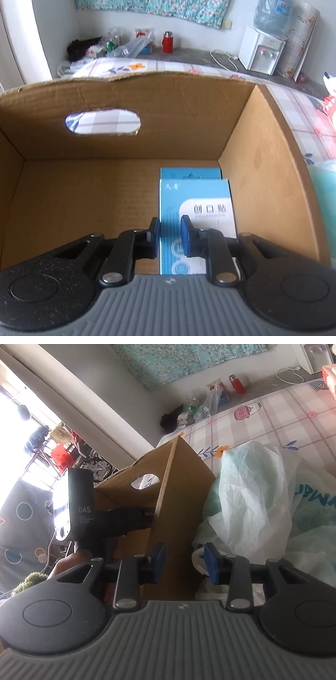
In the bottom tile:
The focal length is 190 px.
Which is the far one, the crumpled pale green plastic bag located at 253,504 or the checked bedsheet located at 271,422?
The checked bedsheet

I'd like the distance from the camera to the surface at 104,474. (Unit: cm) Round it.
247 centimeters

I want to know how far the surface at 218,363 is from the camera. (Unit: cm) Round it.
145 centimeters

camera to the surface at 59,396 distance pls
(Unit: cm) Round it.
146 centimeters

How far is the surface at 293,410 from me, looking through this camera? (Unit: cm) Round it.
31 centimeters

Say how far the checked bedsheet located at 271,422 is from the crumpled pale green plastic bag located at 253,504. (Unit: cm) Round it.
29 centimeters

